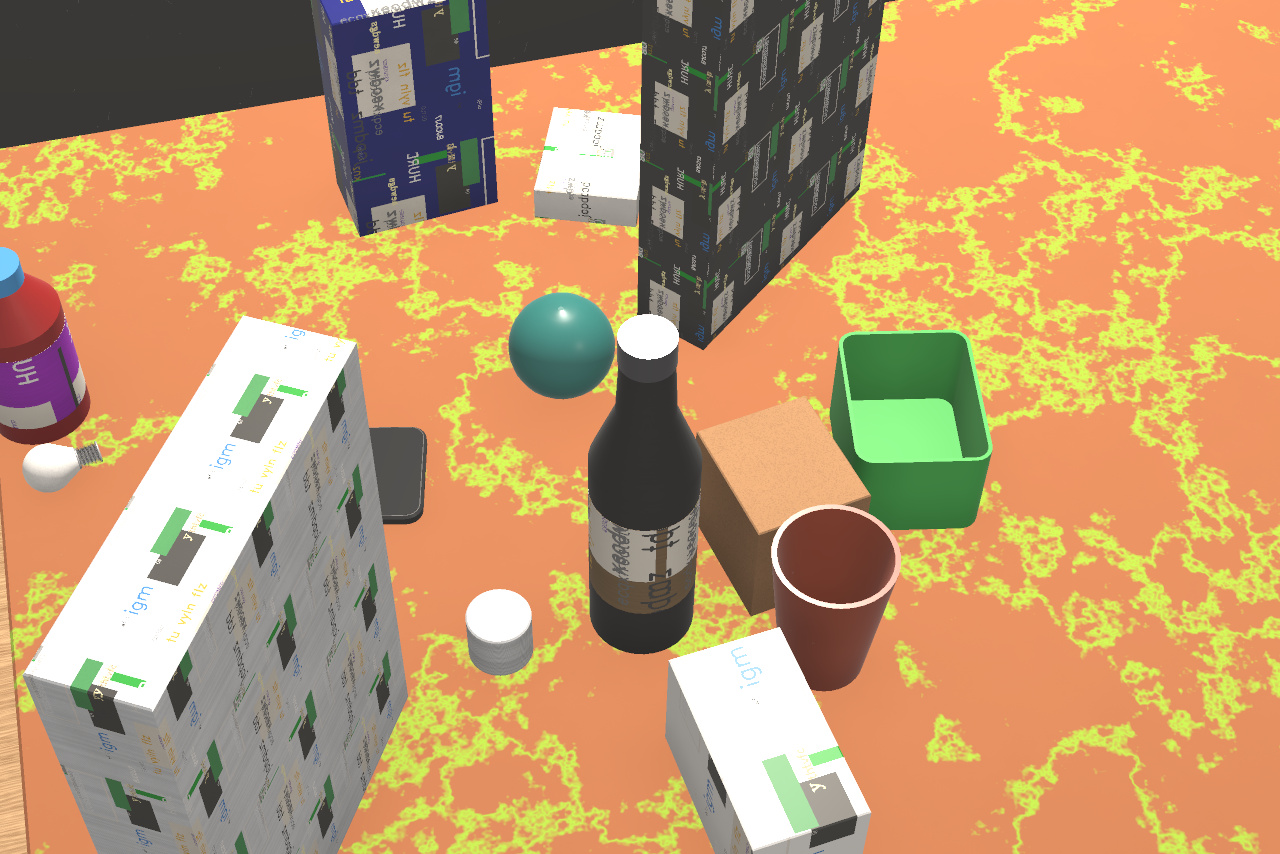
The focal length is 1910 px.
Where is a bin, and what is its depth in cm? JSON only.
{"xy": [913, 419], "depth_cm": 119.5}
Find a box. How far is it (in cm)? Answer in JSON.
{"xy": [767, 488], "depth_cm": 106.0}
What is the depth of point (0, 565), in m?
2.031
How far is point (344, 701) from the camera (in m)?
0.948
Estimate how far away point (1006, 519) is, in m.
1.148
